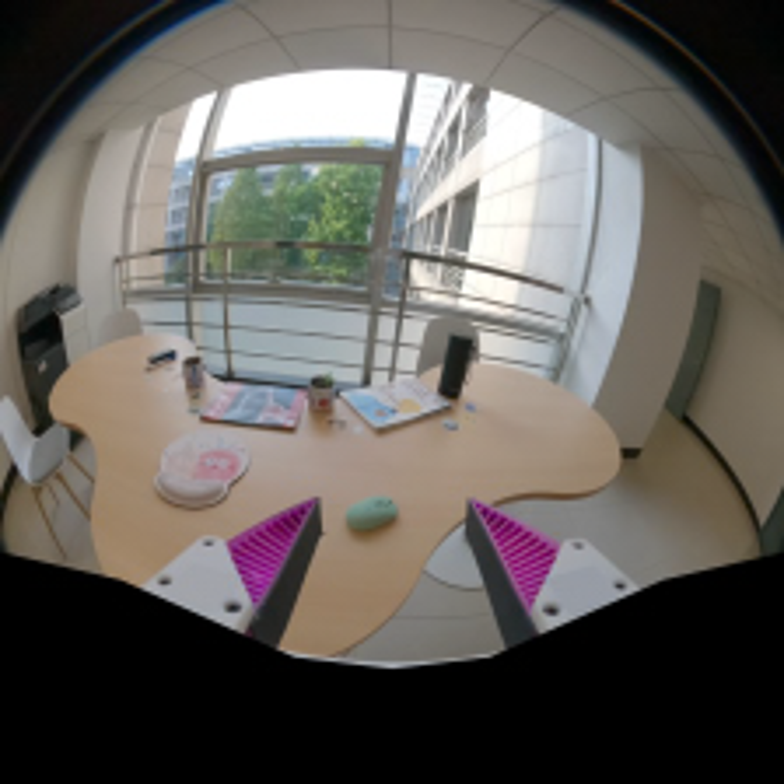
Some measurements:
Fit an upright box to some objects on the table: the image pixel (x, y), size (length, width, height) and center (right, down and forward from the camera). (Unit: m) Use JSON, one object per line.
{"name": "green computer mouse", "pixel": [369, 512], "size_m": [0.092, 0.054, 0.034], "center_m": [-0.038, 0.224, 0.528]}

